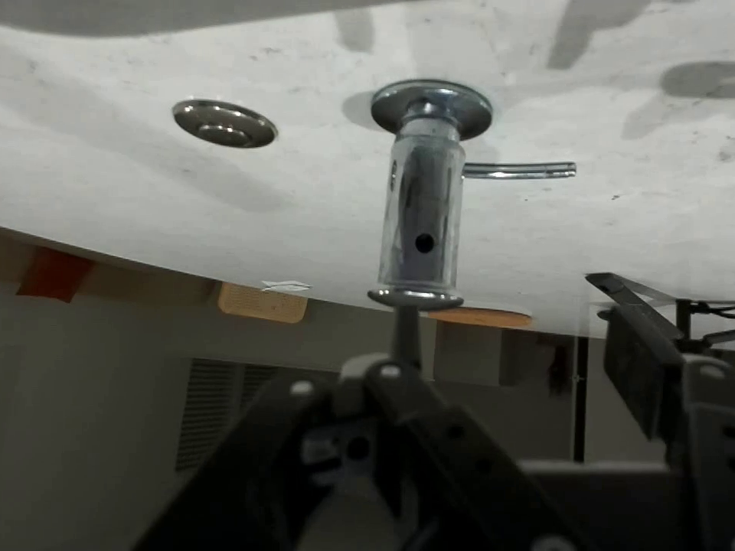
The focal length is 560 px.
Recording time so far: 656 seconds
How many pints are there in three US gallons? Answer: There are 24 US pints in three US gallons.
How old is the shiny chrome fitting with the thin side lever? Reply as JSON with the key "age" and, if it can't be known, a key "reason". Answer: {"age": null, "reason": "The photo can't show how old the fitting is."}
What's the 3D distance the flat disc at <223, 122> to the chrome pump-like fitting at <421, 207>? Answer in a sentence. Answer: The direct distance between the flat disc at <223, 122> and the chrome pump-like fitting at <421, 207> works out to 0.111 m.
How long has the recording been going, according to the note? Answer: The recording has been going for 656 seconds.
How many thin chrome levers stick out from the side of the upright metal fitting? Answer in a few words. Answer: Just one lever.
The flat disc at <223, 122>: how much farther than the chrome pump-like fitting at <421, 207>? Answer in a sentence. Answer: The extra depth of the flat disc at <223, 122> over the chrome pump-like fitting at <421, 207> is 0.054 m.
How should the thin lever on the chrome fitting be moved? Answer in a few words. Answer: Gently, without forcing it.
